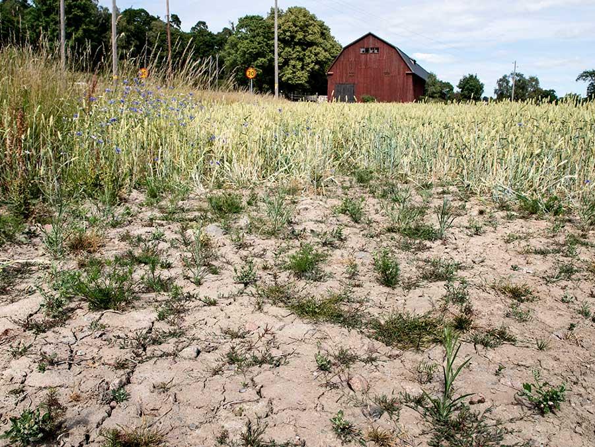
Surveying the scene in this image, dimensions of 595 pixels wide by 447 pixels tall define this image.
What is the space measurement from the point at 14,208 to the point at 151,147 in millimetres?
1660

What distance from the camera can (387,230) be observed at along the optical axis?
12.2ft

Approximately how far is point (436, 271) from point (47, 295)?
2.30 metres

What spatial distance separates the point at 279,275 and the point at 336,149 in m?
3.50

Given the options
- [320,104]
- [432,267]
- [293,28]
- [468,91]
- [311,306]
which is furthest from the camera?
[468,91]

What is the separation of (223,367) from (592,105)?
8554mm

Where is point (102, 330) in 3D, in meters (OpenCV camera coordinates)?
(-0.96, 0.53, 2.31)

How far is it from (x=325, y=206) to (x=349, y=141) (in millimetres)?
2728

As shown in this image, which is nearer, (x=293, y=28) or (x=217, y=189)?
(x=217, y=189)

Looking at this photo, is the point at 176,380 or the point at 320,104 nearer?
the point at 176,380

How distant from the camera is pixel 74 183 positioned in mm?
4085

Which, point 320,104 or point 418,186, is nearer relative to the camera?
point 418,186

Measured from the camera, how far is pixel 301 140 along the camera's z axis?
5830mm

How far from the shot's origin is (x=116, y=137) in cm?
500

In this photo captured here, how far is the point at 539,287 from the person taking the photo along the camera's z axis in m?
2.90

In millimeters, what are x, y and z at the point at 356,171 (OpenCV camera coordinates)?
(651, -570, 5279)

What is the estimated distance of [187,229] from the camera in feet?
11.8

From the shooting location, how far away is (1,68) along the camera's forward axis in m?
4.94

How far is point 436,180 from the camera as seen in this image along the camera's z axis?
17.4 feet

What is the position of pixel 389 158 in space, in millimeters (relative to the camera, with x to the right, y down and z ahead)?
(1048, -745, 5501)

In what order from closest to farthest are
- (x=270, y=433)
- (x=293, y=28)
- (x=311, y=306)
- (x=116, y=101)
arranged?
(x=270, y=433), (x=311, y=306), (x=116, y=101), (x=293, y=28)

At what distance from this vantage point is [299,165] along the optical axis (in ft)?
17.0

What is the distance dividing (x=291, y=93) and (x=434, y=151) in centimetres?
4421
